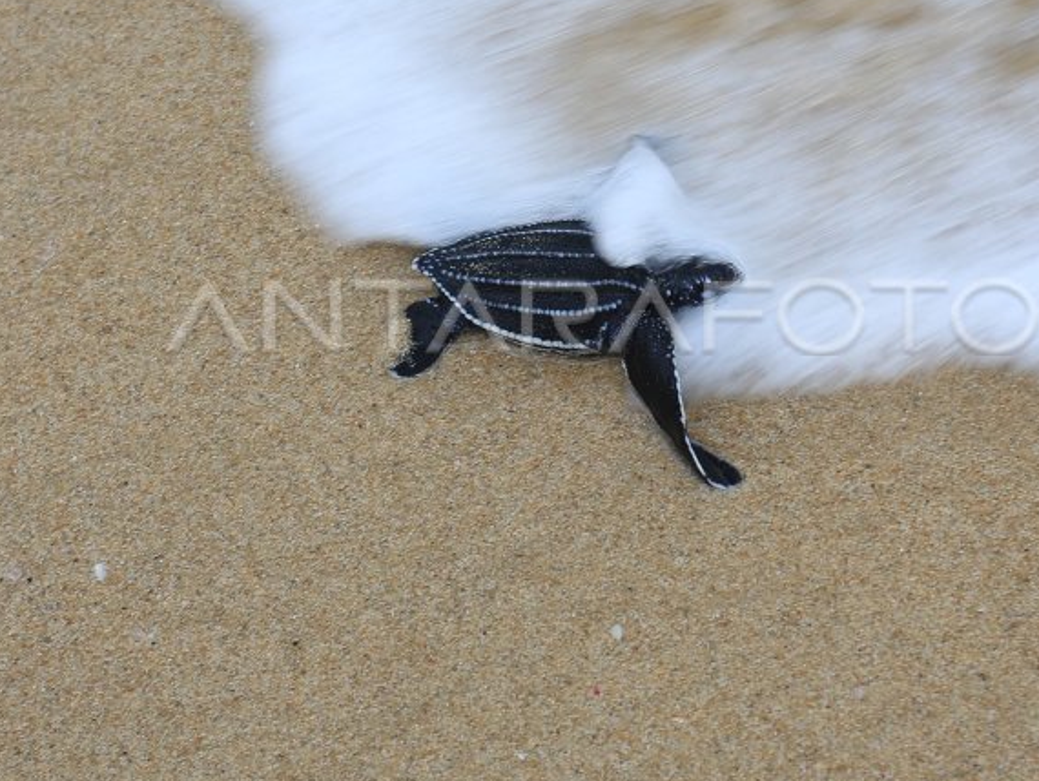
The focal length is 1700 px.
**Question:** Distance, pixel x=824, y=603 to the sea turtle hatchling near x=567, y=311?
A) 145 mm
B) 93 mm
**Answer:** B

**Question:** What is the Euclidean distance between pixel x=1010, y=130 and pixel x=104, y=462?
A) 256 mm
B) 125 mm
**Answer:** A

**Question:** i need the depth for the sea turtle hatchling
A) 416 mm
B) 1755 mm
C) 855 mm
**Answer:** A

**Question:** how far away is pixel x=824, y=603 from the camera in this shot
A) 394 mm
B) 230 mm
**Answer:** A

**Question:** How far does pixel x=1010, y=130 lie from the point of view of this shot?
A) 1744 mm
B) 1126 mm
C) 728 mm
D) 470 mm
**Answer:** D

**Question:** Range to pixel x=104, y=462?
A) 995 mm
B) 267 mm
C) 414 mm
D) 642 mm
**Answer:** C

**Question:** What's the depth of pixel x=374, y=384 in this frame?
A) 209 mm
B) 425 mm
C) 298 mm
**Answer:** B

